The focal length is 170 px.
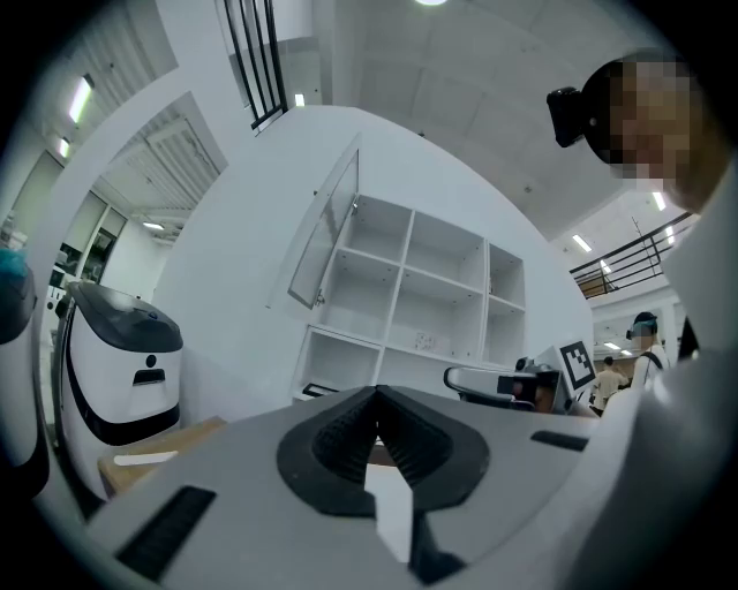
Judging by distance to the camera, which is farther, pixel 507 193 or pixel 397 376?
pixel 507 193

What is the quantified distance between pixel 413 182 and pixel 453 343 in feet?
3.75

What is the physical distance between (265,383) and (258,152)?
1.82 metres

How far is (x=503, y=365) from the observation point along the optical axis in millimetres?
682

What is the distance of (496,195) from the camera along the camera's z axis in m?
1.27

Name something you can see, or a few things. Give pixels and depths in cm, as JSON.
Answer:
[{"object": "door", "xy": [329, 236], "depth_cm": 54.1}]

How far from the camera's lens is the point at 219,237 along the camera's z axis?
0.88 meters

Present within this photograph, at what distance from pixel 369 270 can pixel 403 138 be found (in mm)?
1555

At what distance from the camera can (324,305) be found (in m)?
0.74

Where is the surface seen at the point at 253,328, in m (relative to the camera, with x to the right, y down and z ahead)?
(-0.606, 0.171, 0.778)

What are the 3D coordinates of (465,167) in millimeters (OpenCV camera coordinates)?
(893, -1232, 1331)

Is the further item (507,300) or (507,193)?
(507,193)

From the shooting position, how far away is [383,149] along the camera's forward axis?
4.070 feet

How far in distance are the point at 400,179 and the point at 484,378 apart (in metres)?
1.38

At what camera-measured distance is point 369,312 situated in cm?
85.8

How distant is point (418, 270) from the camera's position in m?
0.69

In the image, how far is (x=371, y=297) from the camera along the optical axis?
87.6cm
